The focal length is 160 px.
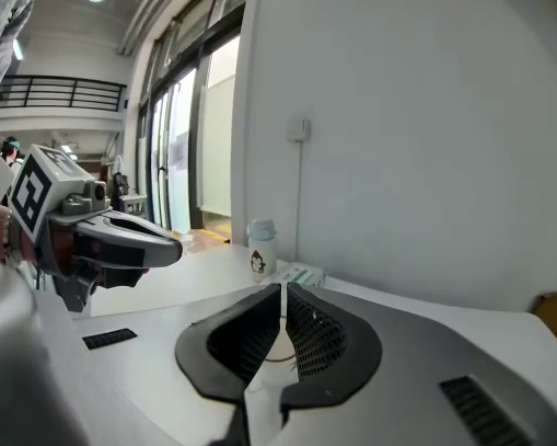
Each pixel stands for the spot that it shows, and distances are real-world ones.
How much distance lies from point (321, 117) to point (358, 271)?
55.9cm

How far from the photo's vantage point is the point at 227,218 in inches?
56.37

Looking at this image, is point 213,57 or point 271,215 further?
point 213,57

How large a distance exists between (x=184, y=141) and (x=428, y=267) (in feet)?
7.068

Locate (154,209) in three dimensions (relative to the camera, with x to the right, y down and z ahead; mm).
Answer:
(-2063, -175, 2386)

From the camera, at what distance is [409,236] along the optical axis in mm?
430

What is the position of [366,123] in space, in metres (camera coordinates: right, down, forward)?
(0.280, -0.310, 0.429)

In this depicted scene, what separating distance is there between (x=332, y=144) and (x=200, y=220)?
1.525 metres

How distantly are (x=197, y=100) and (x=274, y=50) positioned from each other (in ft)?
4.001

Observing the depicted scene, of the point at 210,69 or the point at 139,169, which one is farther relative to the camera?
the point at 139,169

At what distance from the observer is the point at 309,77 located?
1.580 feet

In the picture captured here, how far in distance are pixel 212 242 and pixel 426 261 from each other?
0.959m

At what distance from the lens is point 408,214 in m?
0.421

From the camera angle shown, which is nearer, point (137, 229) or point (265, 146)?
point (137, 229)

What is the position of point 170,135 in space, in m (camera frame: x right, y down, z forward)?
(-1.447, -1.123, 1.770)

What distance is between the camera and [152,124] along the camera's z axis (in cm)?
211.7

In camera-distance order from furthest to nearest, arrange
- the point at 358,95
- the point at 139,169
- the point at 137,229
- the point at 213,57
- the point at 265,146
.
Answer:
1. the point at 139,169
2. the point at 213,57
3. the point at 265,146
4. the point at 358,95
5. the point at 137,229

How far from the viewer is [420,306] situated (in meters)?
0.325

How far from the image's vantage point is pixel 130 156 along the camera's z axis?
266.7 cm

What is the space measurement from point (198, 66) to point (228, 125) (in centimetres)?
92.4

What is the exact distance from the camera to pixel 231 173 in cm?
76.9

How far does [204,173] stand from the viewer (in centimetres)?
147.6

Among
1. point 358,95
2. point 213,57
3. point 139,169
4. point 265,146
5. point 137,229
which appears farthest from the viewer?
point 139,169
